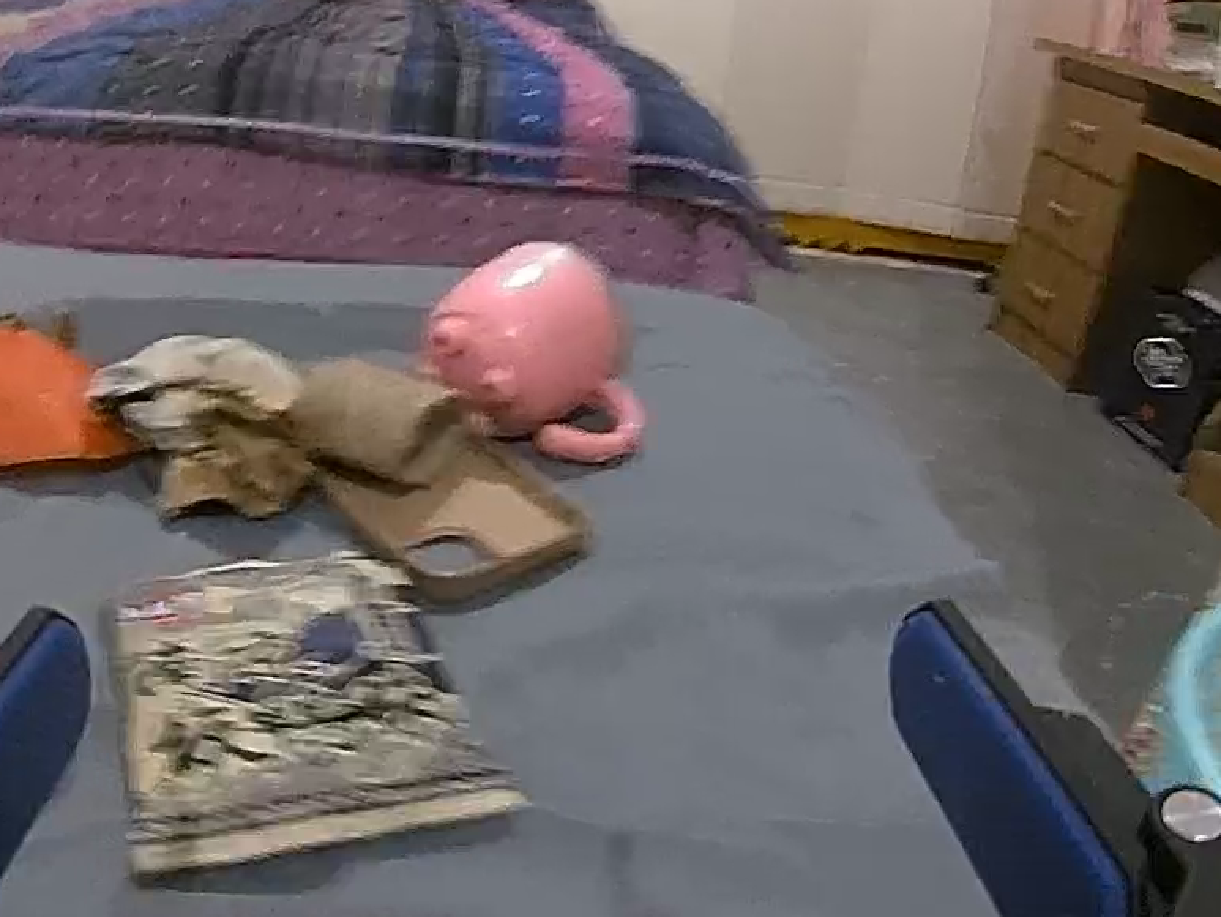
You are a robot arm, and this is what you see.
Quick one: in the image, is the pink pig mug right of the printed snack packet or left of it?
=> right
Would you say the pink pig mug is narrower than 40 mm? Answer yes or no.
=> No
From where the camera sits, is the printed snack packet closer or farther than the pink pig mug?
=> closer
